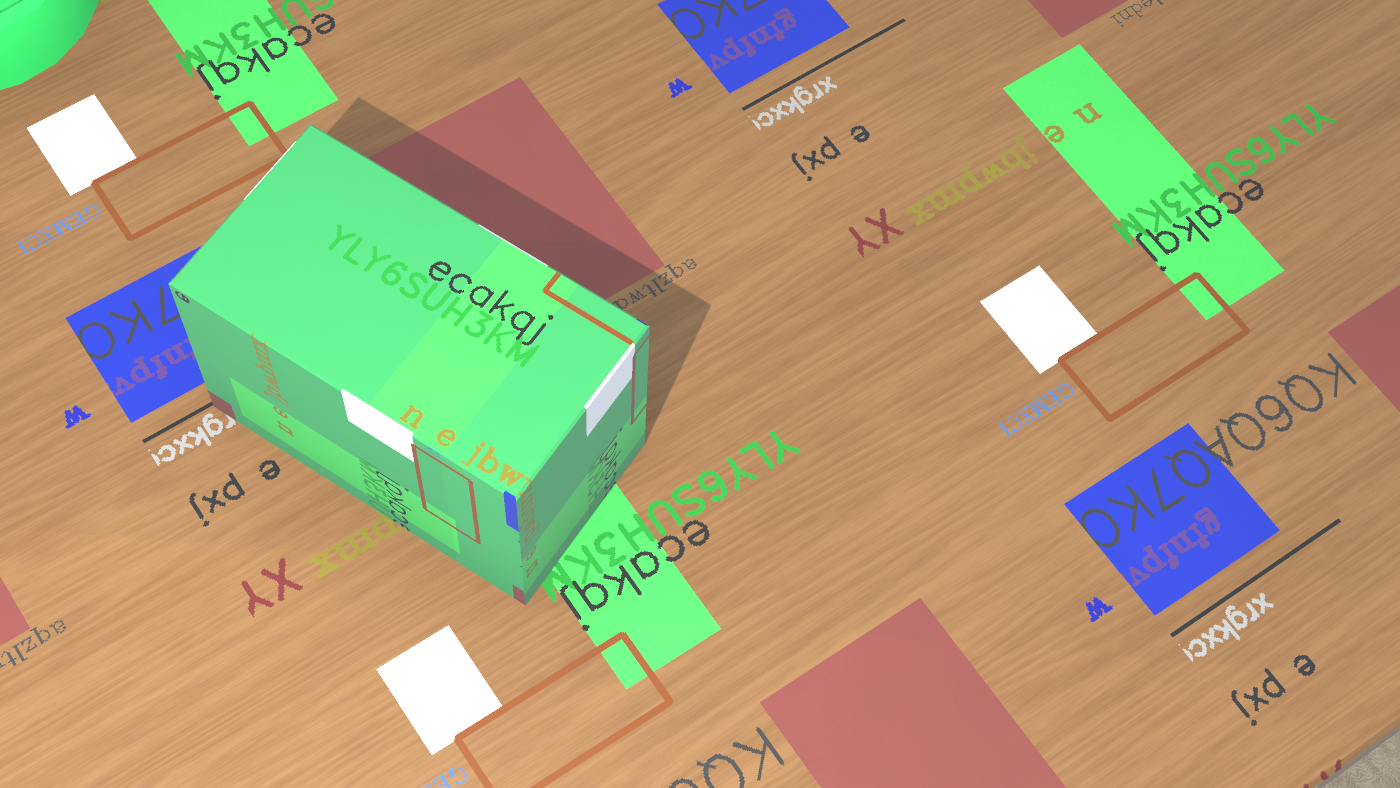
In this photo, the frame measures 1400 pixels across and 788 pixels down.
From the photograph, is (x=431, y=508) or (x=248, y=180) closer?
(x=431, y=508)

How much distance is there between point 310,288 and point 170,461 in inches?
3.79

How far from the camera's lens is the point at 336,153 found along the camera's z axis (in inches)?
24.27

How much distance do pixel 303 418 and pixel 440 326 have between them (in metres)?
0.06

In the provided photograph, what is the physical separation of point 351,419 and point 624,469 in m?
0.10

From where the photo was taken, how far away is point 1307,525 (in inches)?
26.16

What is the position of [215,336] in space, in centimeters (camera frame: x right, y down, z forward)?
(-13.8, -1.6, 60.9)

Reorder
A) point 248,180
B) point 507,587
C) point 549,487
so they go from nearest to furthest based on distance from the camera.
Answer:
point 549,487 < point 507,587 < point 248,180

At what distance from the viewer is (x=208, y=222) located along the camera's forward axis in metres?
0.70

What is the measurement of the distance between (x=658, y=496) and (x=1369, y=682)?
8.73 inches

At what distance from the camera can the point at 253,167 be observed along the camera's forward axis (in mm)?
706

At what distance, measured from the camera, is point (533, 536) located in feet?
1.99

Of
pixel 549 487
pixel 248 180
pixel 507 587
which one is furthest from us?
pixel 248 180

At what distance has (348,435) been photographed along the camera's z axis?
2.002ft

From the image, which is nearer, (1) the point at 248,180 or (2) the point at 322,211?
(2) the point at 322,211

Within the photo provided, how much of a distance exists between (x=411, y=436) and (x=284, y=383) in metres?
0.05

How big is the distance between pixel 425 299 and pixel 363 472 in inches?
2.51

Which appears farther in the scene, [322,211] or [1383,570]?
[1383,570]

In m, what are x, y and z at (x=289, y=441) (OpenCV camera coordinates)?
(-0.125, 0.014, 0.649)

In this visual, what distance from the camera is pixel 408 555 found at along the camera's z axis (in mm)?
647

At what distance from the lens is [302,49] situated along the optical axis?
728 mm

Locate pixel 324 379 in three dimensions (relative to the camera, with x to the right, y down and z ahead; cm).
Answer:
(-10.3, -0.4, 58.5)

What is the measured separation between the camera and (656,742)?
2.049 ft
